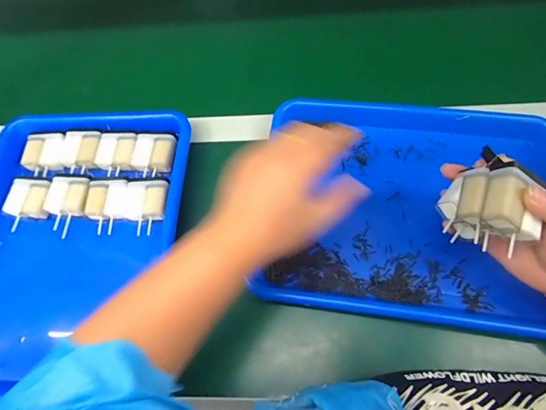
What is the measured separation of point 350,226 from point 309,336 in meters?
0.245

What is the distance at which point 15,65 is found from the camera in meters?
0.878

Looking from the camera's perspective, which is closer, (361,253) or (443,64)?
(361,253)

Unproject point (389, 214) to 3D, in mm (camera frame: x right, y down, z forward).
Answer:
(132, 11, 418)

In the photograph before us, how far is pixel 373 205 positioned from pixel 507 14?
0.457 m

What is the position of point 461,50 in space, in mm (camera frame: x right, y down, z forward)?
(345, -282, 667)

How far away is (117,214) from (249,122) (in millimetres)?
196

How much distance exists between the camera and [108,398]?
23.3 centimetres

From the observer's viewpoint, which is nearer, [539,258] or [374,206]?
[539,258]

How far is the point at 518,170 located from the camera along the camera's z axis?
0.893 ft

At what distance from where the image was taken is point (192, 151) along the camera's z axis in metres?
0.490

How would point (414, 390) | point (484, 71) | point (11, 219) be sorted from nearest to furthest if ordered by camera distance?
1. point (414, 390)
2. point (11, 219)
3. point (484, 71)

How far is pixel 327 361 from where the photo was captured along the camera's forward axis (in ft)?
1.875

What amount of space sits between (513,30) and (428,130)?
13.98 inches

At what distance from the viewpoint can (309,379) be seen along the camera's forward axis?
1.860 ft

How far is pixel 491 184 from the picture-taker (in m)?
0.282

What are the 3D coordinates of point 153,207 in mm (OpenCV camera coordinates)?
(-135, 3, 436)

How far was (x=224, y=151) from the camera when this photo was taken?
0.496 meters

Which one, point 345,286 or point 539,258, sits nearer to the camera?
point 539,258

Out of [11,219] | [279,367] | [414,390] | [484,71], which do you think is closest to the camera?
[414,390]

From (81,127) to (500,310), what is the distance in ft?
1.740

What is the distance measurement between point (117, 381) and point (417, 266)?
29.6cm

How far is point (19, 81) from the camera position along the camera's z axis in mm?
895
